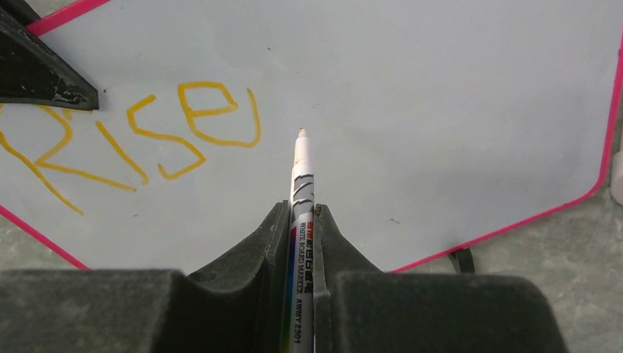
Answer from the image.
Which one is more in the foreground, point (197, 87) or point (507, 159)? Point (197, 87)
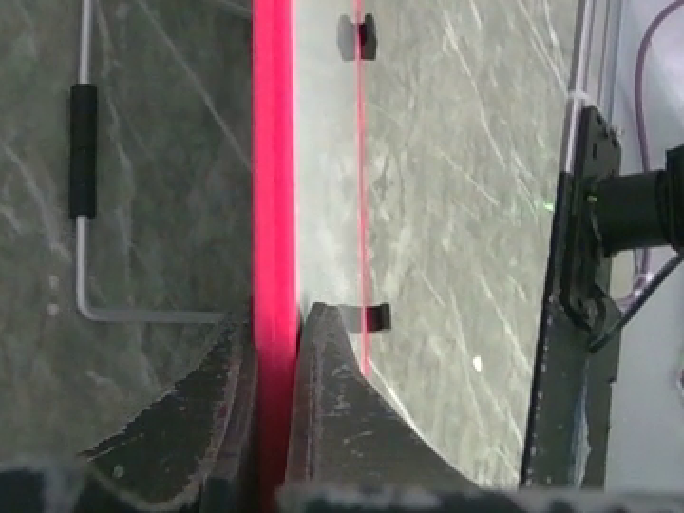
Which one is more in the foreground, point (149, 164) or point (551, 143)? Point (149, 164)
